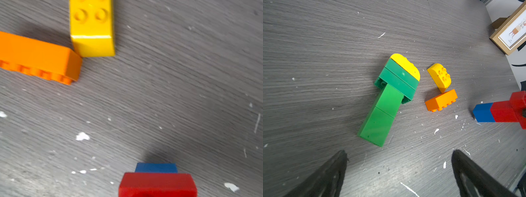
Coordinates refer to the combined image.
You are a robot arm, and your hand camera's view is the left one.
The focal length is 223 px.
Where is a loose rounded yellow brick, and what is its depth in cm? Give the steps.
Location: (92, 14)
Opposite edges: (69, 17), (113, 15)
Size in pixels = √((113 - 69)² + (17 - 15)²) = 44 px
Actual size ≈ 3.2 cm
Distance from the camera = focal length × actual size / size in pixels = 223 × 3.2 / 44 = 16.2 cm
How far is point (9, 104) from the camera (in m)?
0.190
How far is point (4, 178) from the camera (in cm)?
19.0
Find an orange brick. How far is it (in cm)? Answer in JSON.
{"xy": [29, 56], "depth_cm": 16.0}
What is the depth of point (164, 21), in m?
0.192
